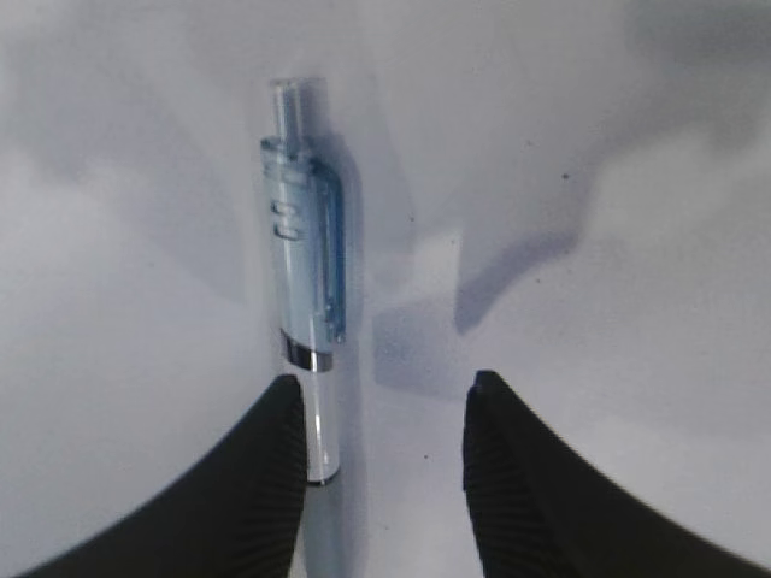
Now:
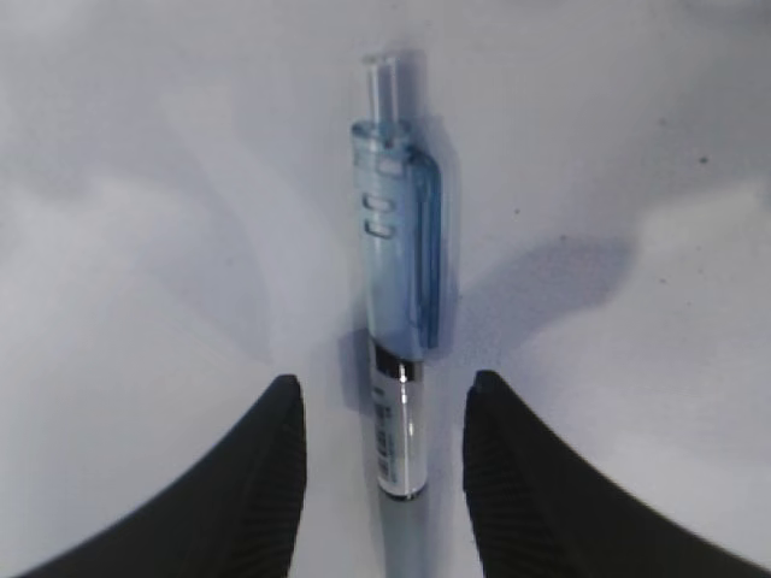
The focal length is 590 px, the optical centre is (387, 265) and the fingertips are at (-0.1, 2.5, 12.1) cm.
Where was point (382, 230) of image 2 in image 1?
[290, 233]
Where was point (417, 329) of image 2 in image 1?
[325, 323]
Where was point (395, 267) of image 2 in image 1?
[303, 267]
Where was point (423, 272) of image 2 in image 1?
[329, 272]
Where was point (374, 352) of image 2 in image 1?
[285, 344]
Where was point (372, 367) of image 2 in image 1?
[283, 358]
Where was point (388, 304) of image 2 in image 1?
[298, 300]
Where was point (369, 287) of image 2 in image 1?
[279, 285]
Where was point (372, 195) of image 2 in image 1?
[280, 202]
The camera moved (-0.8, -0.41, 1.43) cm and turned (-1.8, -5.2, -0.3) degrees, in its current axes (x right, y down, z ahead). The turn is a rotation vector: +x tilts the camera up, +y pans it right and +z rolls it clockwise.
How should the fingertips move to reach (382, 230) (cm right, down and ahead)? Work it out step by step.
Match in image 1: (290, 233)
Lens distortion: small
Without the rotation = (290, 233) rotated by (1.8, 5.2, 0.3) degrees = (344, 214)
Disparity in x = 344 - 382 = -38 px
Pixels from centre = 344 - 387 = -43 px
Depth = (focal length * move right - pixels from centre * move ahead) / disparity = (590 * (-0.8) - (-43) * 1.43) / (-38) = (-472 - (-61.49)) / (-38) = -410.51 / (-38) = 10.8 cm
Right of the camera = (x - centre x) * depth / focal length = (382 - 387) * 10.8 / 590 = -0.1 cm
Down from the camera = (y - centre y) * depth / focal length = (230 - 265) * 10.8 / 590 = -0.6 cm
Offset = (right, down, depth) - fingertips = (-0.1, -0.6, 10.8) - (-0.1, 2.5, 12.1) = (0.0, -3.1, -1.3) cm
Between the fingers? no
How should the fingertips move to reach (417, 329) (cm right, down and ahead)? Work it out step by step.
Match in image 1: (325, 323)
Lens distortion: small
Without the rotation = (325, 323) rotated by (1.8, 5.2, 0.3) degrees = (379, 304)
Disparity in x = 379 - 417 = -38 px
Pixels from centre = 379 - 387 = -8 px
Depth = (focal length * move right - pixels from centre * move ahead) / disparity = (590 * (-0.8) - (-8) * 1.43) / (-38) = (-472 - (-11.44)) / (-38) = -460.56 / (-38) = 12.1 cm
Right of the camera = (x - centre x) * depth / focal length = (417 - 387) * 12.1 / 590 = 0.6 cm
Down from the camera = (y - centre y) * depth / focal length = (329 - 265) * 12.1 / 590 = 1.3 cm
Offset = (right, down, depth) - fingertips = (0.6, 1.3, 12.1) - (-0.1, 2.5, 12.1) = (0.7, -1.2, 0.0) cm
Between the fingers? maybe
